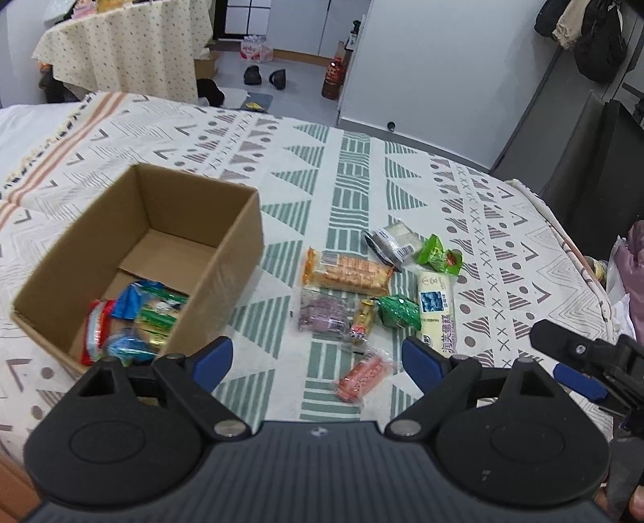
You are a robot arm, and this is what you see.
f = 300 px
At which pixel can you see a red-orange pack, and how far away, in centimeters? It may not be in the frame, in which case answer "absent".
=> (x=362, y=376), 25.2 cm
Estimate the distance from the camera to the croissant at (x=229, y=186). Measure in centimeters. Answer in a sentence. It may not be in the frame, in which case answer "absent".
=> absent
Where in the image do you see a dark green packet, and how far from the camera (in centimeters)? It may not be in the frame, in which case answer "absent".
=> (x=398, y=309), 28.7 cm
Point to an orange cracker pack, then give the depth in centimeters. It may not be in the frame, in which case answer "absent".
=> (x=345, y=271), 32.8 cm
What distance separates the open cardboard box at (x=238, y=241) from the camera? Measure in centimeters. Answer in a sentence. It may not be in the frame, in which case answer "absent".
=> The z-distance from the camera to the open cardboard box at (x=238, y=241) is 23.4 cm.
